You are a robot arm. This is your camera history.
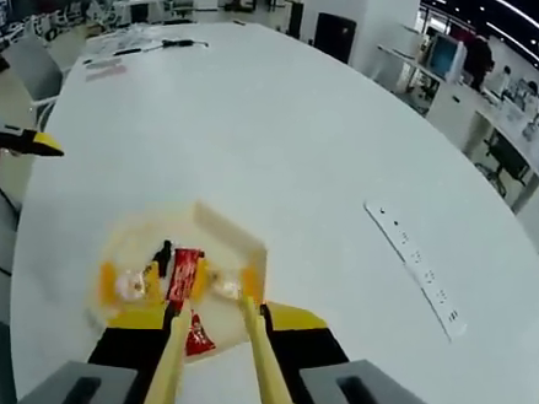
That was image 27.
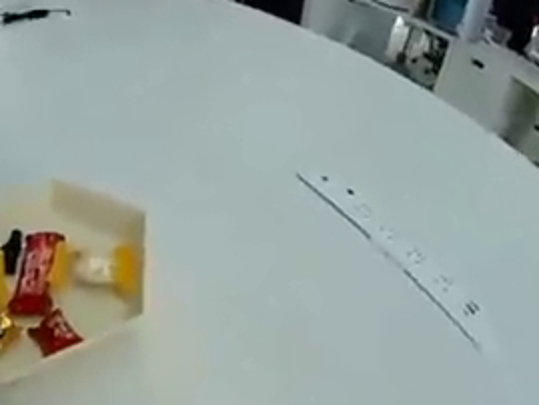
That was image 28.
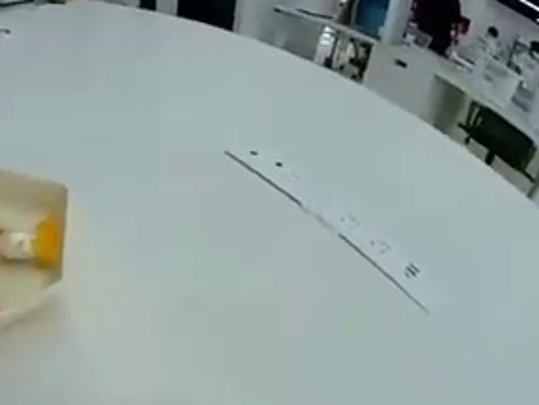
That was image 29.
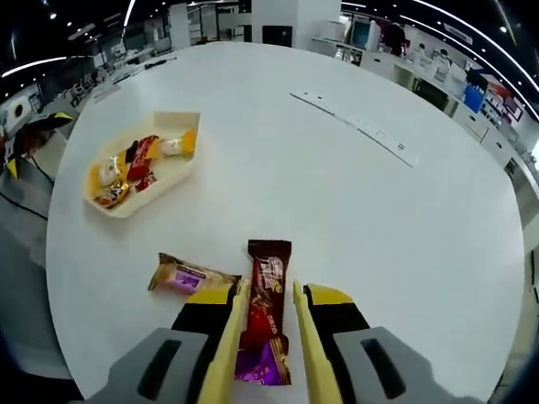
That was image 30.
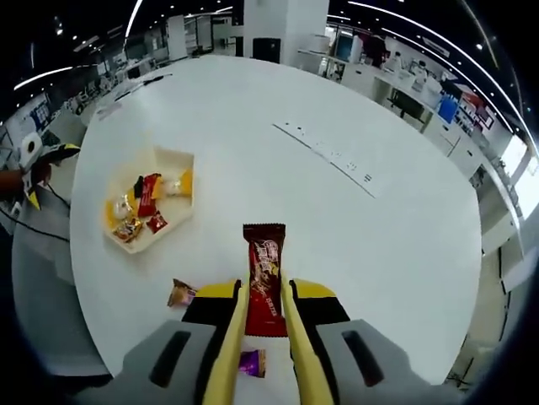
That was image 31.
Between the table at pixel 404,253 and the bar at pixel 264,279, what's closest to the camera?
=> the bar
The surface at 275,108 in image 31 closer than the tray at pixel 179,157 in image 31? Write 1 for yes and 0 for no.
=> 0
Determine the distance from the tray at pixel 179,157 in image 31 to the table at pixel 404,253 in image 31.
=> 444 mm
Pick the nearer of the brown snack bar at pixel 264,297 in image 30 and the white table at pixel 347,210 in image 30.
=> the brown snack bar
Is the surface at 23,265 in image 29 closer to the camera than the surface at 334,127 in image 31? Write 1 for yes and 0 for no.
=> 1
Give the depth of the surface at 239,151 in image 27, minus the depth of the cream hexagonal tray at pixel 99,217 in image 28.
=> 110 mm
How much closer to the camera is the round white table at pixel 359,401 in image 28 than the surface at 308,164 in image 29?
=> 223 mm
